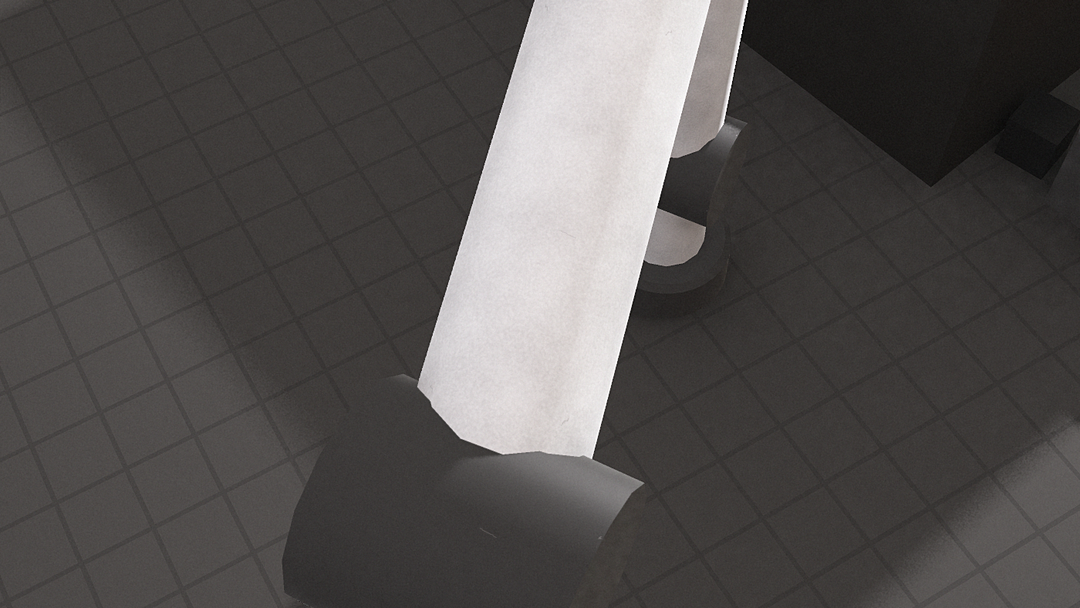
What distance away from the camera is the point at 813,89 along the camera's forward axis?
899 millimetres

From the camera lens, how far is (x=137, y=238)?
849 mm

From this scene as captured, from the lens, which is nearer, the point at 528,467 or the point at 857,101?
the point at 528,467

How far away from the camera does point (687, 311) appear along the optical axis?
2.640 ft

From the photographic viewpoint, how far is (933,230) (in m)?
0.84

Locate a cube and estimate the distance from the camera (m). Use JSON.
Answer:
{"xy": [1038, 133], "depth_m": 0.840}

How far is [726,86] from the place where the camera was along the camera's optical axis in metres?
0.68

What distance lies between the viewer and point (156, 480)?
758mm

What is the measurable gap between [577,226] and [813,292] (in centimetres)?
51.8

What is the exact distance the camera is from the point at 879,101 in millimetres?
852

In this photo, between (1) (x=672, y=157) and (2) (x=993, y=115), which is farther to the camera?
(2) (x=993, y=115)

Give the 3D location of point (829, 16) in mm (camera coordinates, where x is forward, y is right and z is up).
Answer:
(843, 181, 179)

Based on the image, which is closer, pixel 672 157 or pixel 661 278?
pixel 672 157

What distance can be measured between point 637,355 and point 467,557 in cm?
51.0

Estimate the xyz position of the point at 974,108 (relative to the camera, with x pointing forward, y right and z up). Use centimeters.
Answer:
(81.6, 26.2, 11.8)

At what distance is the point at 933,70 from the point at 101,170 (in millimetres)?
525

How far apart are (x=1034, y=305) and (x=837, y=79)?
190mm

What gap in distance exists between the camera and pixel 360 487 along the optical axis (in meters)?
0.30
